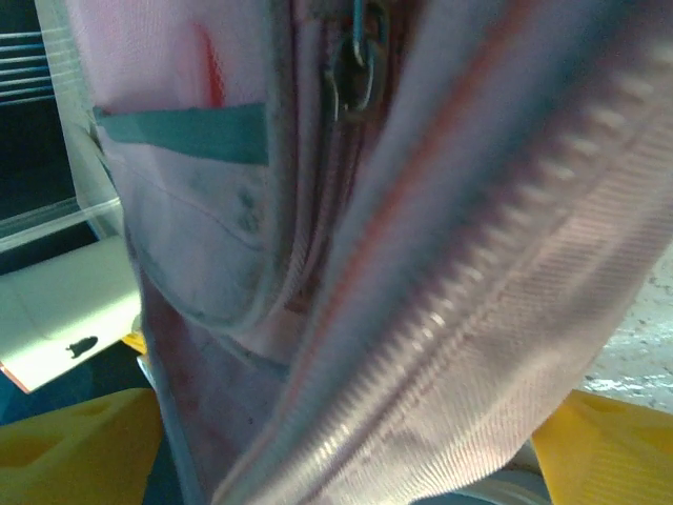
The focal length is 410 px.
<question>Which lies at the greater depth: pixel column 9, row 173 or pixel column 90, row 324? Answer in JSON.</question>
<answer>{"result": "pixel column 9, row 173"}</answer>
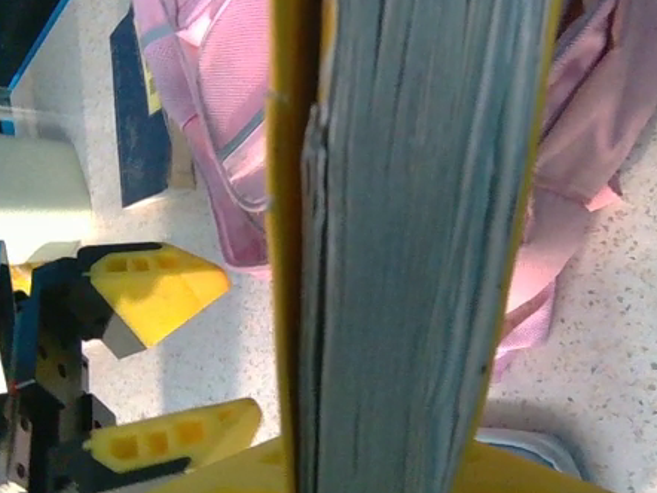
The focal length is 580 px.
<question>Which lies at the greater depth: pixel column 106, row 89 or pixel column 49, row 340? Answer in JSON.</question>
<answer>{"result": "pixel column 106, row 89"}</answer>
